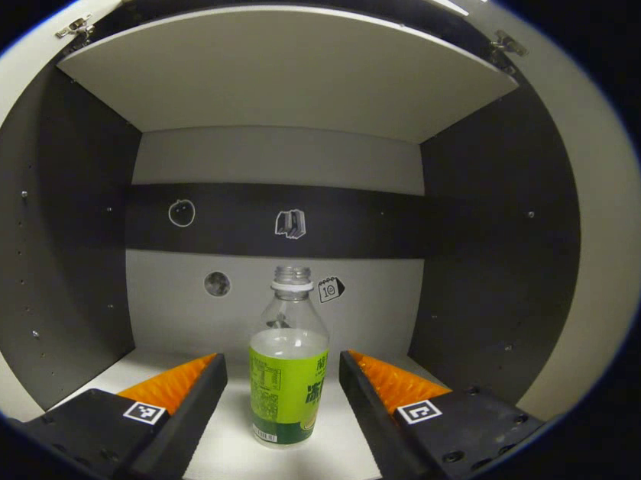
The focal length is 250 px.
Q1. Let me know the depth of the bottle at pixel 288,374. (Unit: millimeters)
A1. I'd estimate 147 mm.

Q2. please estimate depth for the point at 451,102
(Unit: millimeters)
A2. The depth is 238 mm.

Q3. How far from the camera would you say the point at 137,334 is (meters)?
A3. Roughly 0.288 m.

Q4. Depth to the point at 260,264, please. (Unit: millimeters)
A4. 324 mm from the camera.

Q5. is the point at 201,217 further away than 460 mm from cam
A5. no

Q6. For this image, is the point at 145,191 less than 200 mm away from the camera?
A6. no

